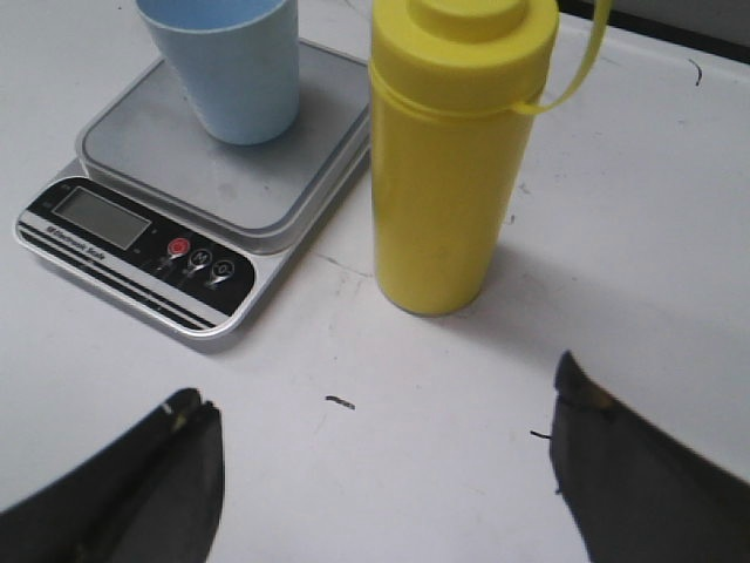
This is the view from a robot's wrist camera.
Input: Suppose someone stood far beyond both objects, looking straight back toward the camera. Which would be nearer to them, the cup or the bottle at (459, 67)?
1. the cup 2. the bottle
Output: 1
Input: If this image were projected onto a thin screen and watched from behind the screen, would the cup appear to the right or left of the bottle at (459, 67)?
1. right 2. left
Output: 1
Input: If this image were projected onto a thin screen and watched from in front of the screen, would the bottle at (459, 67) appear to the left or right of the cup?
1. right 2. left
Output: 1
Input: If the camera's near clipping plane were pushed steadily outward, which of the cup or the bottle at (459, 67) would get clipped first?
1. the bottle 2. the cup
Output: 1
